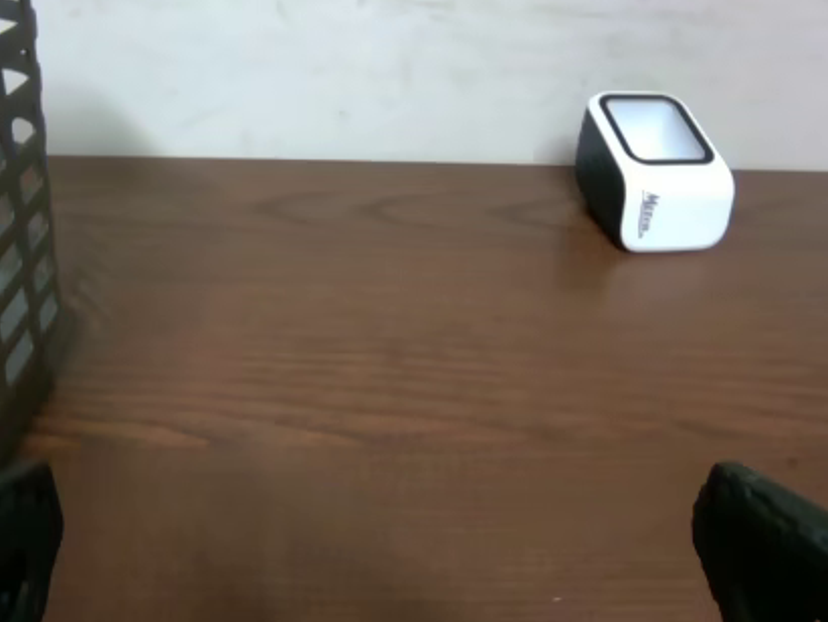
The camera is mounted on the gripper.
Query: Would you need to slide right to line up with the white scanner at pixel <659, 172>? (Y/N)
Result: Y
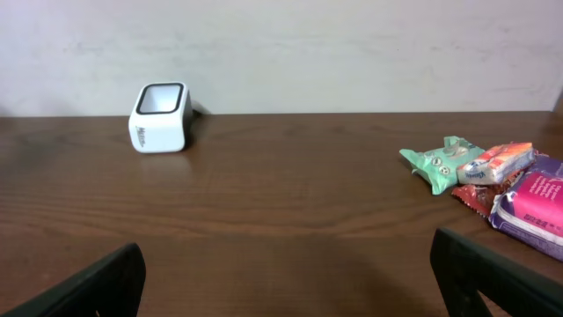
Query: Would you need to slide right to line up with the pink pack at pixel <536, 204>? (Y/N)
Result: Y
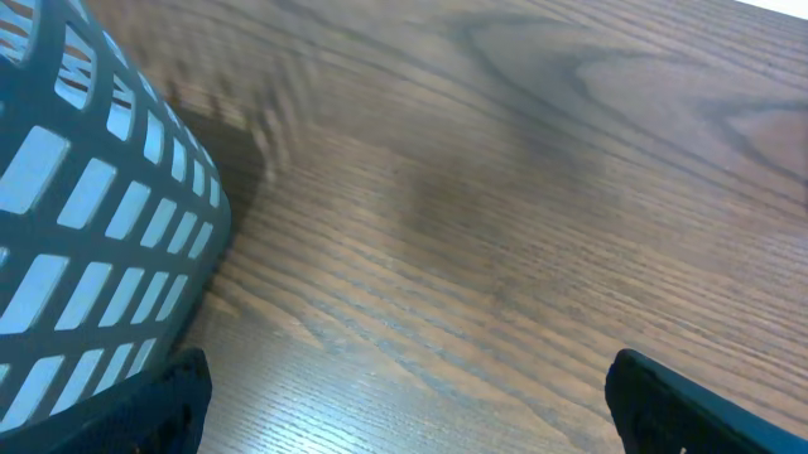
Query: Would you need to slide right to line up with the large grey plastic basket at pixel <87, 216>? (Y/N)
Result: N
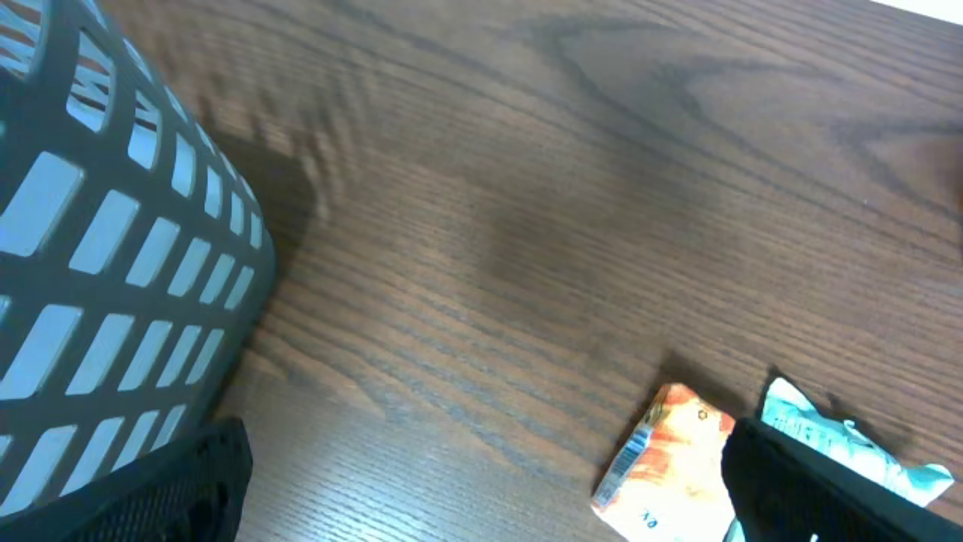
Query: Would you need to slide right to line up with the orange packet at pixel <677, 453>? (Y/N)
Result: Y
